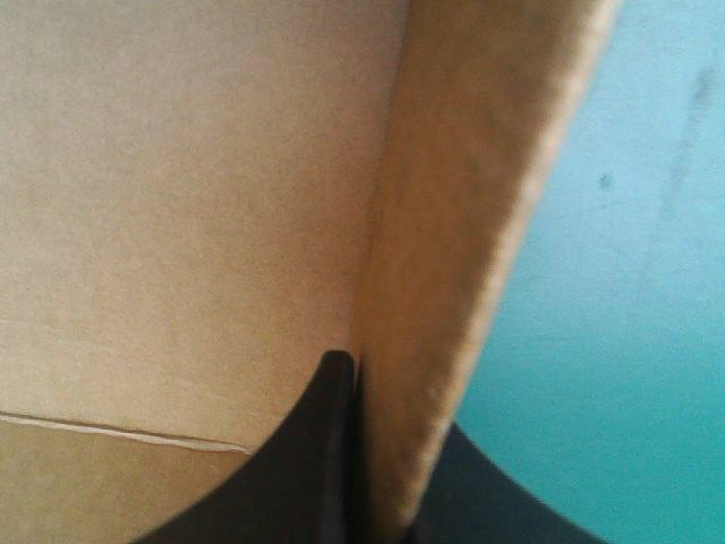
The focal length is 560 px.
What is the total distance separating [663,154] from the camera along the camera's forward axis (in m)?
0.17

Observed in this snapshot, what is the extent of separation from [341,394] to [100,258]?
0.12 metres

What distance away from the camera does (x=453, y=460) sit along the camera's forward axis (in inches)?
3.11

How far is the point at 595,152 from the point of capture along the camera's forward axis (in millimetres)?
170

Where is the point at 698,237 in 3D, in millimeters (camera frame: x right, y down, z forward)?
(105, -3, 175)

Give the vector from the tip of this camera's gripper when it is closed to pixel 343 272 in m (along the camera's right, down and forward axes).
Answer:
(-0.007, -0.024, 0.056)

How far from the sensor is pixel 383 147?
6.60 inches

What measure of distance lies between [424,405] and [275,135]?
4.33 inches

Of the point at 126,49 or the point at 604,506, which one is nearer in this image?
the point at 126,49

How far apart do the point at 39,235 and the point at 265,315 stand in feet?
0.25

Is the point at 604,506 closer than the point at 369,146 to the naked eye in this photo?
No

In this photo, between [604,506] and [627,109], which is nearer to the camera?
[627,109]

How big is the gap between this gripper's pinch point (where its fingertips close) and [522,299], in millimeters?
81

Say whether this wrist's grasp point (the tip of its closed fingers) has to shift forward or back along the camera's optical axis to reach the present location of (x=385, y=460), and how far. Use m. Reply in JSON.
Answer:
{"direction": "back", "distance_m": 0.036}

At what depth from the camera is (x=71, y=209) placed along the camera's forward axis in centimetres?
17.8

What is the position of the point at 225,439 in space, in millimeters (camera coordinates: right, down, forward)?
(-47, 68, 198)

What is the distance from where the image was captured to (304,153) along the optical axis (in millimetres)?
170

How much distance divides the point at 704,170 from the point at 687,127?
0.047 feet

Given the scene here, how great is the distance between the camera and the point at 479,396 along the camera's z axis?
193 mm

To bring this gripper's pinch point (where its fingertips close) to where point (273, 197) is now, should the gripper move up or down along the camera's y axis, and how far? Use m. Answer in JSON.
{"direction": "up", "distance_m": 0.047}

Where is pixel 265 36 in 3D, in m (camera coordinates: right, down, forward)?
(-0.027, -0.060, 0.162)

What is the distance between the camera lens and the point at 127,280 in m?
0.18

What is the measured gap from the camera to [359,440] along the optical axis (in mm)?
105

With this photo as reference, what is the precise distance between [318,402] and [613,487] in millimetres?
155
